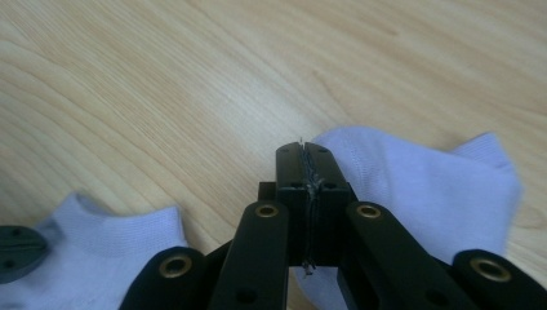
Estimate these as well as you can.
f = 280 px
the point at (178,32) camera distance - 7.1 inches
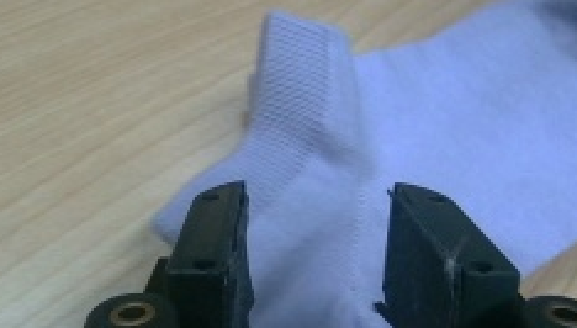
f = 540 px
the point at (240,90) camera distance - 6.7 inches
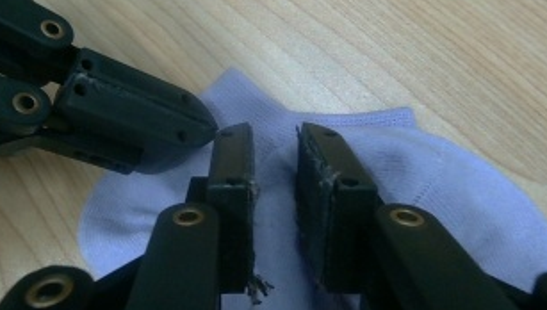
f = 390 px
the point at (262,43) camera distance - 5.3 inches
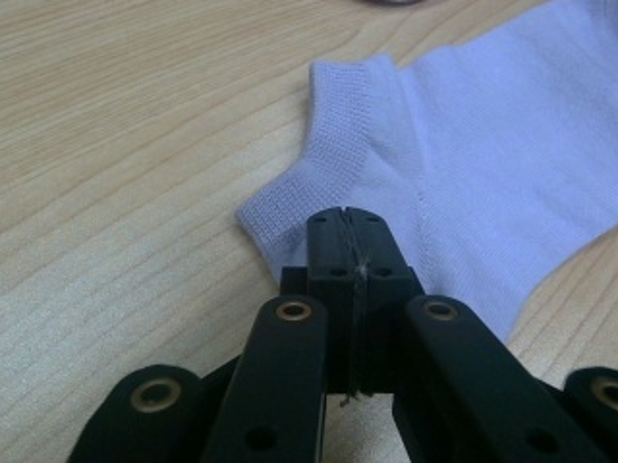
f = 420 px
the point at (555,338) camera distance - 4.4 inches
